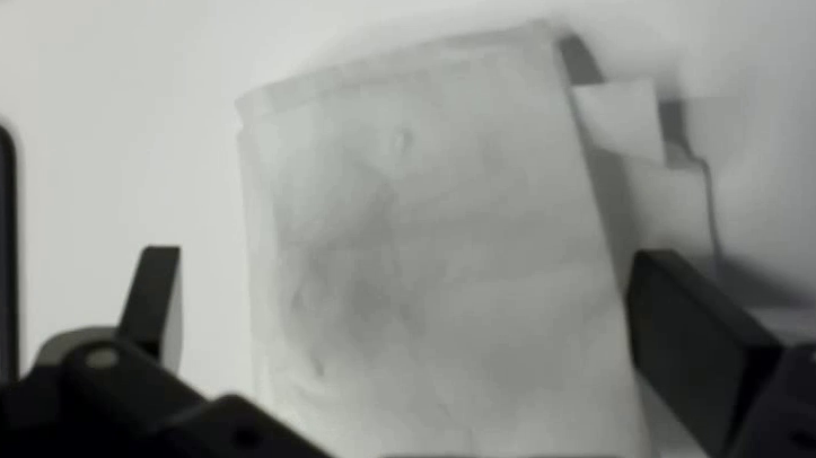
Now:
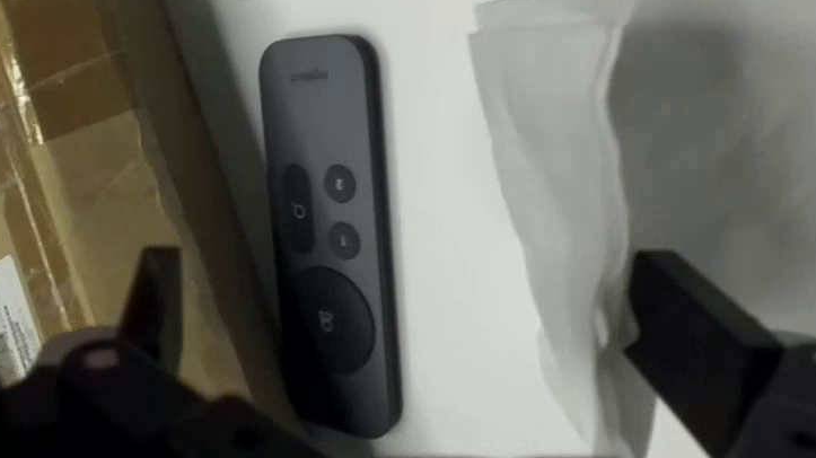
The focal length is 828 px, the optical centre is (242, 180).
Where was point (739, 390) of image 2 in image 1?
on the gripper
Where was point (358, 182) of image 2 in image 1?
out of view
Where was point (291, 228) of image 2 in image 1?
out of view
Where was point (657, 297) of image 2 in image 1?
on the gripper
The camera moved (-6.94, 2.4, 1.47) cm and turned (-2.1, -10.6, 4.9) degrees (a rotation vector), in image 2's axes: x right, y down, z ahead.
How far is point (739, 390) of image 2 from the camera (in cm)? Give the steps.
Match in image 1: it moves with the camera, so can't triangulate
Depth by eye ~ 12.4 cm
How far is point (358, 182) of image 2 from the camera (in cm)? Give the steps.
Match in image 1: out of view, so can't triangulate
Depth by eye ~ 27.7 cm
